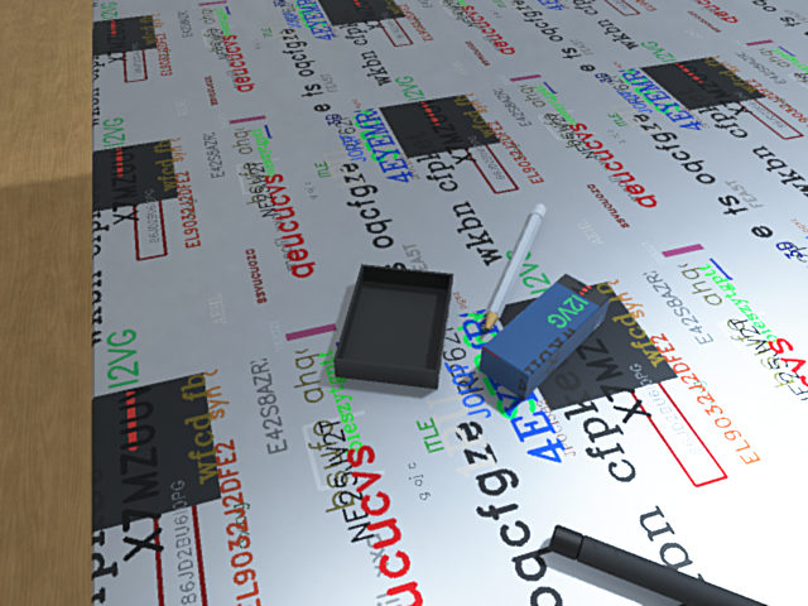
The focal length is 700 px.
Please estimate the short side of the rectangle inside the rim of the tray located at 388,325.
5 centimeters
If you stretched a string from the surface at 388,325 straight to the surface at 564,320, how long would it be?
10 centimeters
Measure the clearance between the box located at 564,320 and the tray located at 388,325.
2 centimeters
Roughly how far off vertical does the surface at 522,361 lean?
89 deg
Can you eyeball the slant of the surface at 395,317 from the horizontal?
0 deg
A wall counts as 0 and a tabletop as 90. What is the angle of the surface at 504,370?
1 deg
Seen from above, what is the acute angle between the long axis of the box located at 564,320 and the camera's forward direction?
42 deg
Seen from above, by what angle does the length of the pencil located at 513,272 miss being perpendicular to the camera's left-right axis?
22 deg
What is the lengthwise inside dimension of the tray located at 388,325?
7 centimeters
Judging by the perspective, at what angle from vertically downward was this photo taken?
45 deg
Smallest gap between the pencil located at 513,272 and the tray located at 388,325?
2 centimeters
